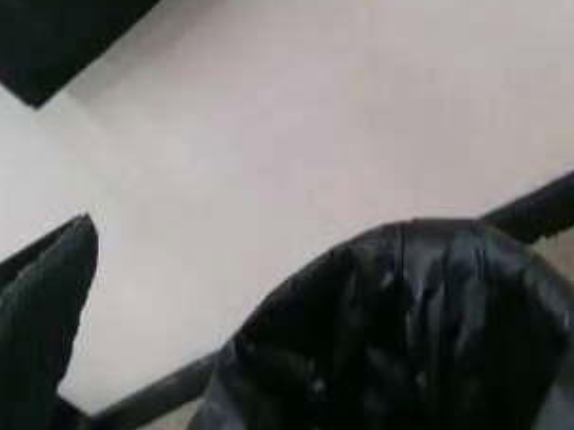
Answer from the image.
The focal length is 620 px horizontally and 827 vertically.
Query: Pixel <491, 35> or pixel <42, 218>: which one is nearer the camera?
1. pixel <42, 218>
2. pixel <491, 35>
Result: 2
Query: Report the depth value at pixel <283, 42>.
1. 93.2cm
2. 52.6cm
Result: 2
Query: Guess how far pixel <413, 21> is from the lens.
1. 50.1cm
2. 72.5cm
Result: 1
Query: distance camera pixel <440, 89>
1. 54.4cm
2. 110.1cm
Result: 1
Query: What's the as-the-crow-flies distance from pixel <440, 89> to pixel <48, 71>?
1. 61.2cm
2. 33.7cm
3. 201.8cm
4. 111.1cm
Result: 2
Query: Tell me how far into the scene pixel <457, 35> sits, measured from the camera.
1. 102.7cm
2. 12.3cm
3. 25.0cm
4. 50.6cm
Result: 4
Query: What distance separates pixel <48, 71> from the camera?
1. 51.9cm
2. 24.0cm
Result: 1
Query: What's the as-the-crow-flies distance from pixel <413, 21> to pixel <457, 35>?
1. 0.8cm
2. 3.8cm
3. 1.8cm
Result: 2
